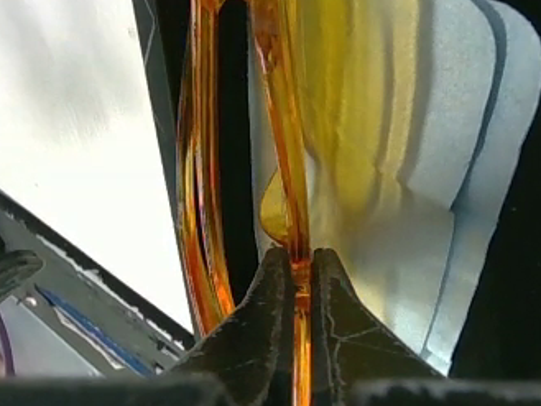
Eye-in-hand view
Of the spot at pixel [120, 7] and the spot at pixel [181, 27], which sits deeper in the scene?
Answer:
Probably the spot at pixel [120, 7].
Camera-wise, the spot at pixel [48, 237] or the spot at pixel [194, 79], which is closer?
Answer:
The spot at pixel [194, 79], by the look of it.
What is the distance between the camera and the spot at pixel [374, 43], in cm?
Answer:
Somewhere near 12.4 cm.
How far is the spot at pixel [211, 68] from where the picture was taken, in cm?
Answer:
The camera is 12.6 cm from the spot at pixel [211, 68].
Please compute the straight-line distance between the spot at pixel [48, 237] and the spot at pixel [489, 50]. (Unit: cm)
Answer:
Roughly 31.0 cm.
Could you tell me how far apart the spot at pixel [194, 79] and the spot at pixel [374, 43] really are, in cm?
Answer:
They're about 3.6 cm apart.
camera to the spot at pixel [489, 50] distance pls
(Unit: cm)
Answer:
Its depth is about 10.8 cm.
